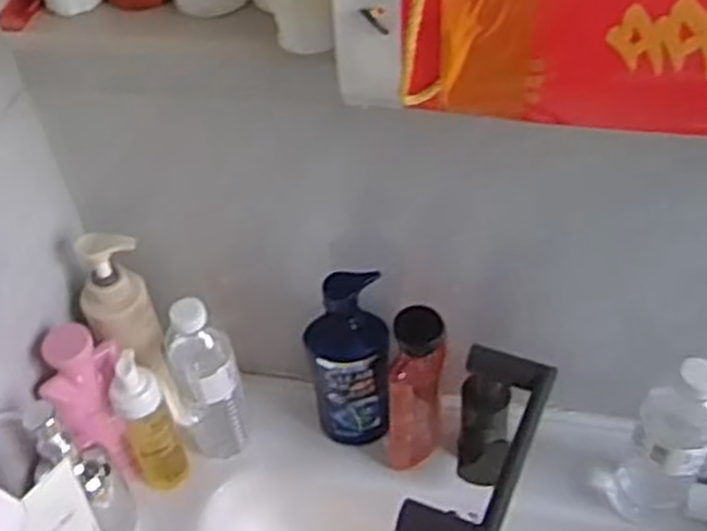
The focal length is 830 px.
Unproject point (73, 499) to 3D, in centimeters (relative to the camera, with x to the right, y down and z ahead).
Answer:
(-22.8, 19.0, 66.9)

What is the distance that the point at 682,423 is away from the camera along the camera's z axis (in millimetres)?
703

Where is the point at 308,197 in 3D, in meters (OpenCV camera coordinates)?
(-0.045, -0.067, 0.826)

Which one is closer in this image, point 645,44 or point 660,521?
point 645,44

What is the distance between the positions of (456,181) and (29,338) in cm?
43.2

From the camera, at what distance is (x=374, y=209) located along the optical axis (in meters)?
0.817

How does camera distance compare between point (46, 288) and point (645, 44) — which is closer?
point (645, 44)

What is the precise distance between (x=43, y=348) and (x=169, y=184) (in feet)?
0.658

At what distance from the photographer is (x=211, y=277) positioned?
0.899 meters

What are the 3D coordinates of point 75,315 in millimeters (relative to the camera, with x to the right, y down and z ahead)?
(-275, 50, 808)

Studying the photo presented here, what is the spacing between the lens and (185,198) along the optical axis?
83.0 centimetres

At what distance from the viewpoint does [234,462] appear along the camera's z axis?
0.880 metres

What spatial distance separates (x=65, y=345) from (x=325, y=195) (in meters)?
0.282

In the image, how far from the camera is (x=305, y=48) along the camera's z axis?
50.8cm

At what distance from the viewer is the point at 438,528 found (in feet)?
2.065

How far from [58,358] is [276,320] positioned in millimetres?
267

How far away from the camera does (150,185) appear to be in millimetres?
814

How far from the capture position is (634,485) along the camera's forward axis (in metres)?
0.809

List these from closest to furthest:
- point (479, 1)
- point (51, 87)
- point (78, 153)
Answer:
point (479, 1), point (51, 87), point (78, 153)

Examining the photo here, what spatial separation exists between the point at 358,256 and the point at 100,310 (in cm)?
26.2

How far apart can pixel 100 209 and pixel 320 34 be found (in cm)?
41.4

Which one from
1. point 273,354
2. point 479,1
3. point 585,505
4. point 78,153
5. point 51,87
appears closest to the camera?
point 479,1

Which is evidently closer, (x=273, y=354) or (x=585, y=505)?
(x=585, y=505)
